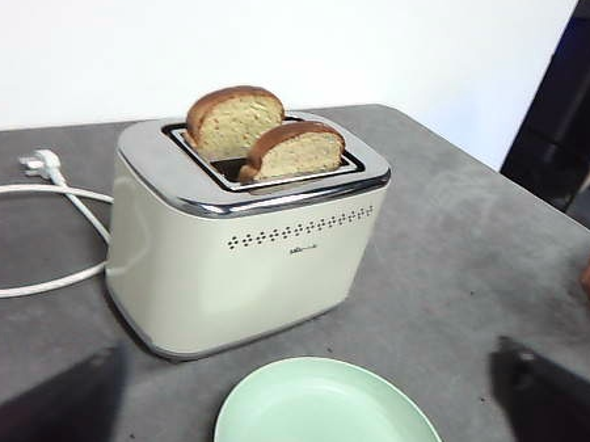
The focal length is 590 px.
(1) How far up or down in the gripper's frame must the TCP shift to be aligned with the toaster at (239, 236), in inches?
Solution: down 3.7
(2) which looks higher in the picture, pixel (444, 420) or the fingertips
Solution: The fingertips.
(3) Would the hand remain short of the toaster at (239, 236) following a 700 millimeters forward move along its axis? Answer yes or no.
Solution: No.
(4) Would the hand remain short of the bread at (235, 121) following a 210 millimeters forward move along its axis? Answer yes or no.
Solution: Yes.
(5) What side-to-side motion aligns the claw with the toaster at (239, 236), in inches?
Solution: left 2.3
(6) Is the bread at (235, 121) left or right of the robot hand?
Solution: left
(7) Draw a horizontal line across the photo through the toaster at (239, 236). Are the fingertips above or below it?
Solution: Below.
